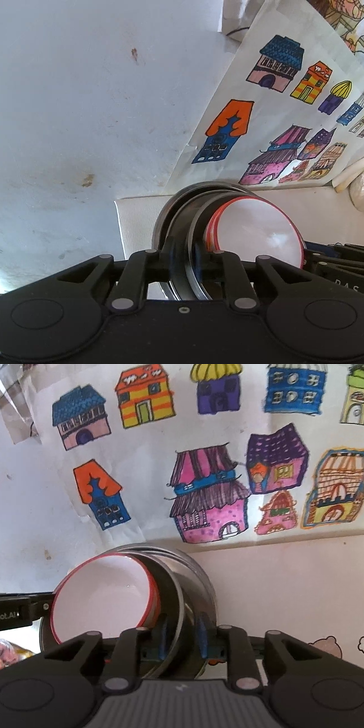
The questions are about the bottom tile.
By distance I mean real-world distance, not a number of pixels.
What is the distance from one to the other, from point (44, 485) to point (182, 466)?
0.451 feet

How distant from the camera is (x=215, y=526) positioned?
0.234 metres

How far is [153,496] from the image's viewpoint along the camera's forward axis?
20.5 cm

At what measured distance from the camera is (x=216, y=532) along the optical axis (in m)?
0.240

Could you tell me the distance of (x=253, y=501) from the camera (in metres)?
0.208

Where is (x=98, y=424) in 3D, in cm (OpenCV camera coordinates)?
(-6.5, -9.7, 14.8)

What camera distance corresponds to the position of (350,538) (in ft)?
0.728

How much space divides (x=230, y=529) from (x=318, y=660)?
0.618 feet

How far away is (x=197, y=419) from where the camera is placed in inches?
5.91

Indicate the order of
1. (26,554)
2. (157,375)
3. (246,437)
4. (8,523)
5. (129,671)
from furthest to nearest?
(26,554) → (8,523) → (246,437) → (157,375) → (129,671)

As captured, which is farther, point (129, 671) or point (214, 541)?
point (214, 541)

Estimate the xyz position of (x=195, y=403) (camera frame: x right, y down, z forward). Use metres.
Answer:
(0.010, -0.106, 0.140)

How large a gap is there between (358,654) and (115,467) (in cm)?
28.1

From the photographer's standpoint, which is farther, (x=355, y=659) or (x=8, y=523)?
(x=8, y=523)

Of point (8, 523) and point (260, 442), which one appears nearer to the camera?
point (260, 442)

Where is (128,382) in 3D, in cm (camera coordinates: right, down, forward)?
(-3.8, -11.9, 12.5)

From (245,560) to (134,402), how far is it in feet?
0.617

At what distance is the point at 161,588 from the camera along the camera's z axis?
134mm

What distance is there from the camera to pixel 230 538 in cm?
24.6

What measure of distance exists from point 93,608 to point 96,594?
11mm

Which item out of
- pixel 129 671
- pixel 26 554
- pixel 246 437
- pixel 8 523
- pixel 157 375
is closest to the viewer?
pixel 129 671

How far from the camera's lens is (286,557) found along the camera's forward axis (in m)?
0.228

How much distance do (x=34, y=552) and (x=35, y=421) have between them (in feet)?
0.610
